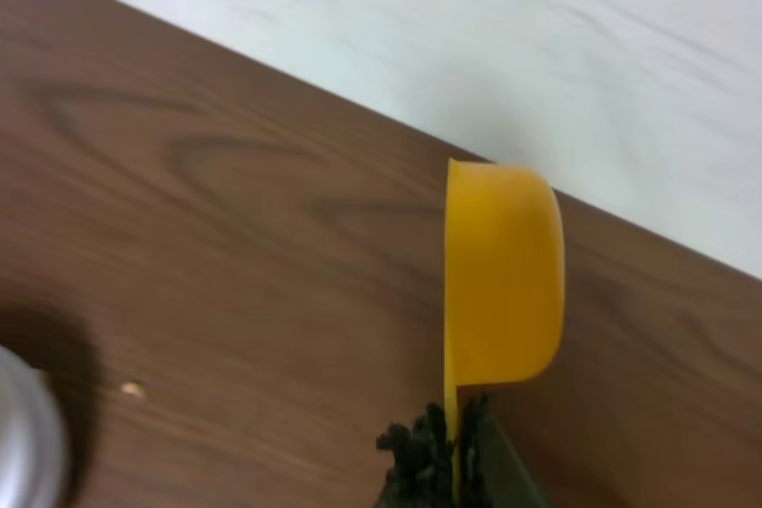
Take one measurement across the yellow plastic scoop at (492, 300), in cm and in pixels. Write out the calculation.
Physical size ≈ 2.4 cm
Endpoints: (445, 300), (562, 300)
Size in the image = 562 − 445 = 117 px
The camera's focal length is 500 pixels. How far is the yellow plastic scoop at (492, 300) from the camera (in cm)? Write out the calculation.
Distance = focal length × physical size ÷ size in the image = 500 × 2.4 ÷ 117 = 10.3 cm
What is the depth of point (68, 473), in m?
0.248
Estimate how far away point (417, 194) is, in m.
0.383
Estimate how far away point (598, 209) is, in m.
0.432
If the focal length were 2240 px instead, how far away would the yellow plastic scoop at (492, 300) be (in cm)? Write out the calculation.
Distance = focal length × physical size ÷ size in the image = 2240 × 2.4 ÷ 117 = 45.9 cm
